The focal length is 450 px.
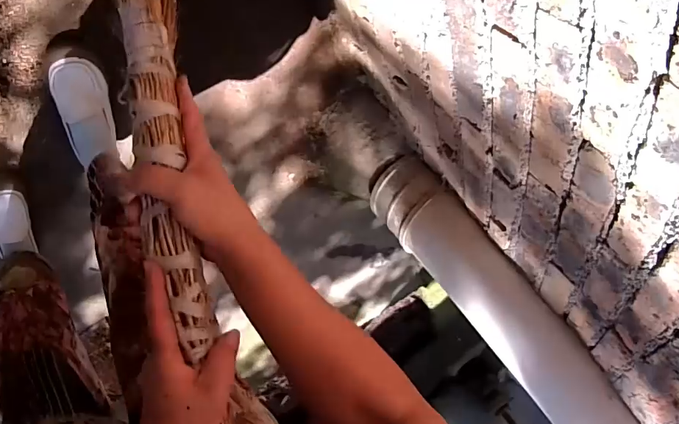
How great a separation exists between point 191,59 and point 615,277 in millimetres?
723

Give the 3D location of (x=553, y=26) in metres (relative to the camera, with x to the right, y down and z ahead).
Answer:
(0.192, -0.153, 0.338)

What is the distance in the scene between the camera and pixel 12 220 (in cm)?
66.5

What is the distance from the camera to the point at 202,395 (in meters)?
0.304

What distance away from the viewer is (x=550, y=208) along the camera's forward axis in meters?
0.527

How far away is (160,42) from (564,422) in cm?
74.1

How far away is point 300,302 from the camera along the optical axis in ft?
1.103

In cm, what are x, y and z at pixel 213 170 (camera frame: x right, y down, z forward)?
(-9.9, -3.2, 34.6)

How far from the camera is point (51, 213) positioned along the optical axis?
767 millimetres

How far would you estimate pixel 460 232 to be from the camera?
30.30 inches

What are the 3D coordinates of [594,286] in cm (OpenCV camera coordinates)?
(33.0, 9.9, 50.9)

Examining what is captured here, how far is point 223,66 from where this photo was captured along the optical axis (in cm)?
75.6

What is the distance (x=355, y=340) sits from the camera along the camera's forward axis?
339mm

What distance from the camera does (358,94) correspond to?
900 millimetres
